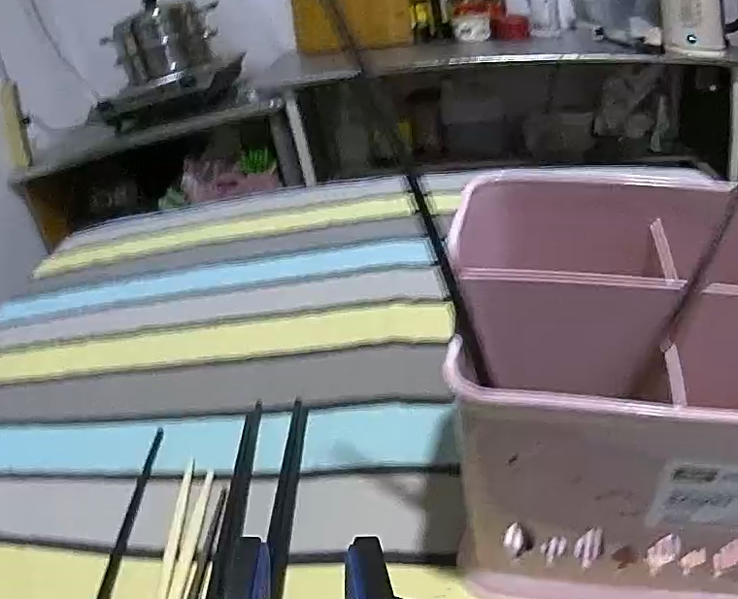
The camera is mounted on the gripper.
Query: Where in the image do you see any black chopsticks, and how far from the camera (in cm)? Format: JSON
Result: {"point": [288, 474], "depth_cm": 29}
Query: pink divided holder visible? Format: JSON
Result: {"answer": true}
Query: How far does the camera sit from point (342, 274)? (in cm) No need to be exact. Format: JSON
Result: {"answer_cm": 47}
